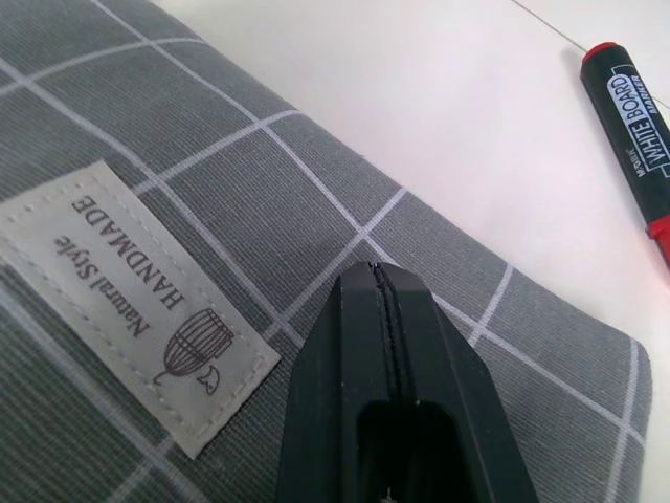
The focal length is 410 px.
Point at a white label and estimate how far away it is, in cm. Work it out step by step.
Position in the image: (137, 304)
Edge pixels: (32, 188), (239, 407)
Size in the image = sqrt((239 - 32)**2 + (407 - 188)**2) = 301 px
True size ~ 6.2 cm
Depth = focal length * true size / size in the image = 410 * 6.2 / 301 = 8.4 cm
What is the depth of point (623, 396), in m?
0.105
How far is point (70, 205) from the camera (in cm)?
8.5
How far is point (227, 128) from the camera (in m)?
0.109
